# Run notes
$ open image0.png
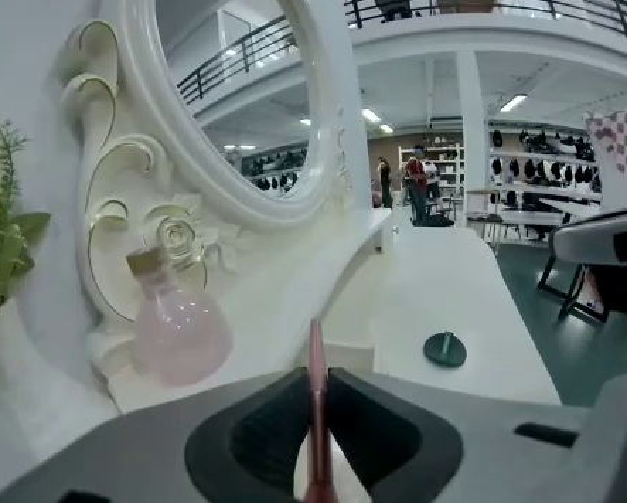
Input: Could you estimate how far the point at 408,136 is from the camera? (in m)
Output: 3.901 metres.
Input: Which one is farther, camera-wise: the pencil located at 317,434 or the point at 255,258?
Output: The point at 255,258.
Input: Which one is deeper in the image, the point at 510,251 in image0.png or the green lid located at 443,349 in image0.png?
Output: The point at 510,251 in image0.png.
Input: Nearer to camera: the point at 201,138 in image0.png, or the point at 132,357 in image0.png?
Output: The point at 132,357 in image0.png.
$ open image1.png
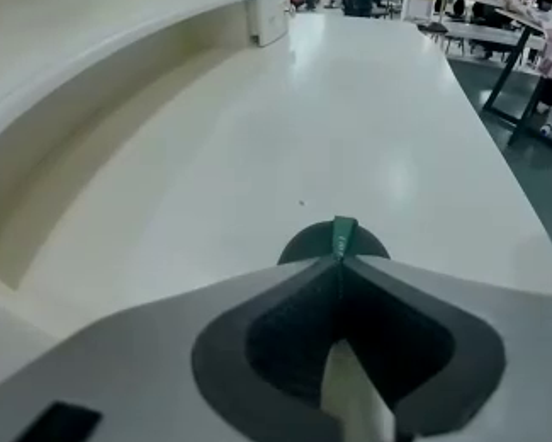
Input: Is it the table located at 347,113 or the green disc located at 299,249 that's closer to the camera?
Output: The green disc.
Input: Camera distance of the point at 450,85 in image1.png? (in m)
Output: 0.222 metres.
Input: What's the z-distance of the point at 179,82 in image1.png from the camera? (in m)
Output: 0.271 metres.
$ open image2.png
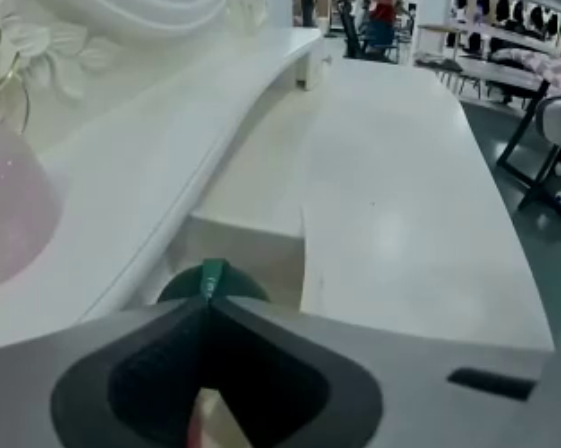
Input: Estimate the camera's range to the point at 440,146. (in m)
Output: 0.357 metres.
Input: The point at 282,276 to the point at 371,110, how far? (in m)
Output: 0.368 metres.
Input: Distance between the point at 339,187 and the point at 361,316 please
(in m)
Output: 0.137 metres.
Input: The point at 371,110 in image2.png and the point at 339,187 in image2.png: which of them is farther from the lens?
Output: The point at 371,110 in image2.png.
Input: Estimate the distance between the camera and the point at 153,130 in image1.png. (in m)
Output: 0.215 metres.
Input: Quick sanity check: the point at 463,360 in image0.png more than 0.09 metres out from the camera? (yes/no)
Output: Yes.
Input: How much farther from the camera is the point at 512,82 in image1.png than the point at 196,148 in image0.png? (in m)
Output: 1.321 metres.
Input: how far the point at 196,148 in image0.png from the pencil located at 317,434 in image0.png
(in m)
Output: 0.266 metres.
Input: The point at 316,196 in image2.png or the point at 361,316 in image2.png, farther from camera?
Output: The point at 316,196 in image2.png.
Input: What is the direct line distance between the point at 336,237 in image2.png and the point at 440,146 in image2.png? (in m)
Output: 0.236 metres.
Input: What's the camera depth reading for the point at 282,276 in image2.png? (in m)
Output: 0.164 metres.
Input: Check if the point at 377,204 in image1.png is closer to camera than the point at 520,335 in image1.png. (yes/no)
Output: No.
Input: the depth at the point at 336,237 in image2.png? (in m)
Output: 0.242 metres.
